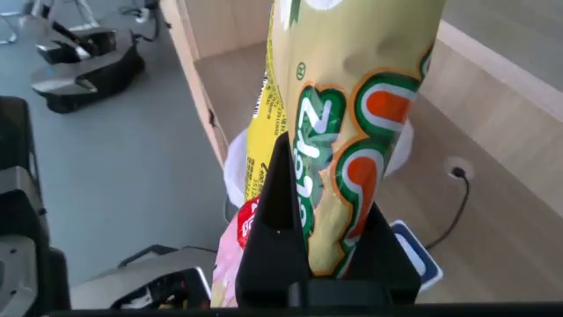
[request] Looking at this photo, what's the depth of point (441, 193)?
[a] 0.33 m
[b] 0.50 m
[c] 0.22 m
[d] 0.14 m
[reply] [b]
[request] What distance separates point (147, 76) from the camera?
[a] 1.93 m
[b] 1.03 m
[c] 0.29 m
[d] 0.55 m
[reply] [a]
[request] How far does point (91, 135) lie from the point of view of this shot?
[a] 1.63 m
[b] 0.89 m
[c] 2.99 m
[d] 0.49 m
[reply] [a]
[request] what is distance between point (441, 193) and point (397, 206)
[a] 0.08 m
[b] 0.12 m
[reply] [a]
